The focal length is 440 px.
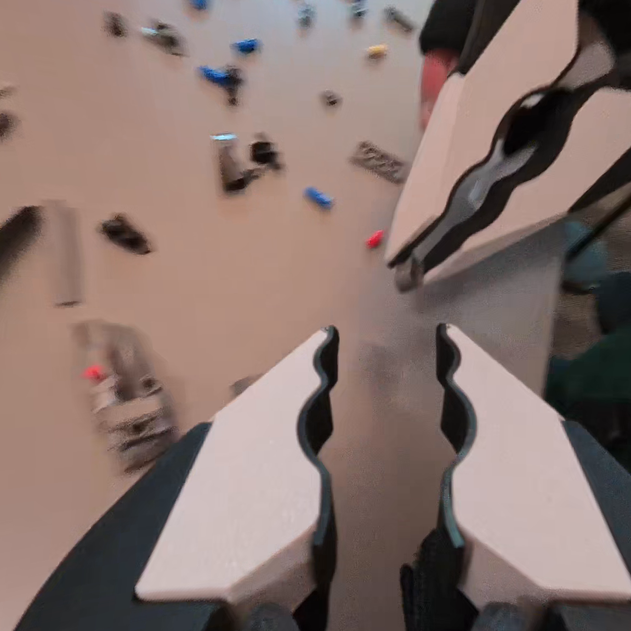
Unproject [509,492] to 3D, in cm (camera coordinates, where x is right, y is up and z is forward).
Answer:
(3.4, -3.1, 6.9)

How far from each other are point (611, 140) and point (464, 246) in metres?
0.064

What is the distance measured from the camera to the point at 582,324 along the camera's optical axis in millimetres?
1144

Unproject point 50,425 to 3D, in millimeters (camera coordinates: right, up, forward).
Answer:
(-102, -46, 191)

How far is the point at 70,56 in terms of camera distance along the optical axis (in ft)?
0.918

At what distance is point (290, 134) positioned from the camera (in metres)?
0.278

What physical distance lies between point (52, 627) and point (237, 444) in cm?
3.8

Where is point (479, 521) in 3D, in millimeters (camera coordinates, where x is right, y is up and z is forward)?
(27, -33, 64)

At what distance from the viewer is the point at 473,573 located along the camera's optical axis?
61mm

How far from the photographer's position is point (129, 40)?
0.957 ft

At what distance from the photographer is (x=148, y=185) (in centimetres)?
24.9

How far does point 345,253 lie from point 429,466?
0.396ft

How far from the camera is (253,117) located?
28.1 cm

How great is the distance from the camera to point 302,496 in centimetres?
7.4

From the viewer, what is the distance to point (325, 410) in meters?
0.105

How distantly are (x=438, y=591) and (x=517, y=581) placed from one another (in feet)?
0.449
